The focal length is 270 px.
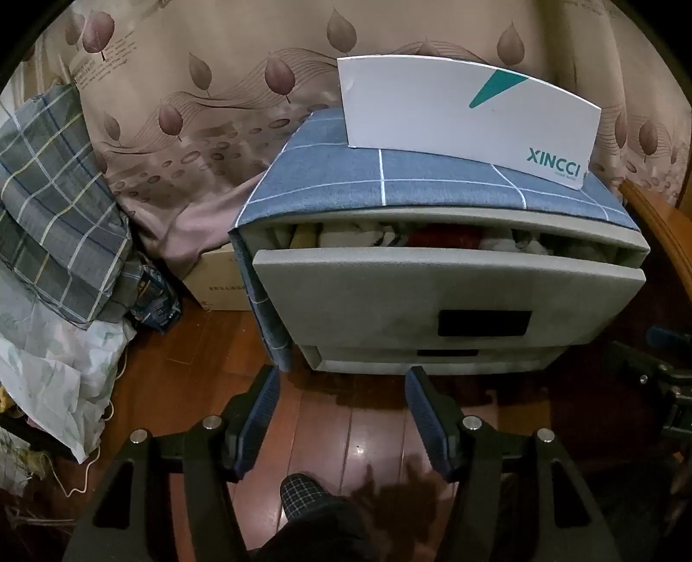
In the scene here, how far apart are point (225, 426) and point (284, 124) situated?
58.3 centimetres

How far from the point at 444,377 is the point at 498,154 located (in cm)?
48.1

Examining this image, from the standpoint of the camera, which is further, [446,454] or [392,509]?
[392,509]

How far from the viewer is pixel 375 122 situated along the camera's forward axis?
24.6 cm

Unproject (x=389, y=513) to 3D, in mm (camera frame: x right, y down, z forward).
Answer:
(92, 427, 392)

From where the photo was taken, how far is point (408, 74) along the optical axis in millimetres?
188

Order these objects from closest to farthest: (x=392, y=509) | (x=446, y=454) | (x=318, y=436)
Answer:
(x=446, y=454)
(x=392, y=509)
(x=318, y=436)

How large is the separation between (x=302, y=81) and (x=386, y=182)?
0.404 m

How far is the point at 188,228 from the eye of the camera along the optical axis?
0.567m

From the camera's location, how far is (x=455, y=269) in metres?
0.197

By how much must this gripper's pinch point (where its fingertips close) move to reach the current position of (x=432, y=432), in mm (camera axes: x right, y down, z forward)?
(31, 11, -52)

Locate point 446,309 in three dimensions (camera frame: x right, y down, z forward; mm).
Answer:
(99, 11, 238)

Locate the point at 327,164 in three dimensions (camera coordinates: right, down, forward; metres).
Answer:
(-0.016, -0.144, 0.261)

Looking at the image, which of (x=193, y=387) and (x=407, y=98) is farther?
(x=193, y=387)

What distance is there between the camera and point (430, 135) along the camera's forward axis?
0.238 m

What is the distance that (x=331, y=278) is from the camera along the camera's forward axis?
0.223m

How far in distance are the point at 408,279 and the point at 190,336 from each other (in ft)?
2.405

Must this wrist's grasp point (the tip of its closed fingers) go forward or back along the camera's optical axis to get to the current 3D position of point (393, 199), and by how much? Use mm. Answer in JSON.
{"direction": "forward", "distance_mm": 70}

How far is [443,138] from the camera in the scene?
23.4cm

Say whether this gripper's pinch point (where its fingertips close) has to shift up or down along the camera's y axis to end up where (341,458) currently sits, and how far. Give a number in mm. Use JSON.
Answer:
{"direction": "down", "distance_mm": 296}

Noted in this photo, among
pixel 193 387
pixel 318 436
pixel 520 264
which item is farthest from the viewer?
pixel 193 387

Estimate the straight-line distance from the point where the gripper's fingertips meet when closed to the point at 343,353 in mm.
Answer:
328

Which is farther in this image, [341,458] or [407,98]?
[341,458]

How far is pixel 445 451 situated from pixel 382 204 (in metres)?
0.182

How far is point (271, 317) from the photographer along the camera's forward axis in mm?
355

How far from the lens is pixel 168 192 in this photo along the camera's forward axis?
562 mm

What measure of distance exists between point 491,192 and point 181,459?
27.0 cm
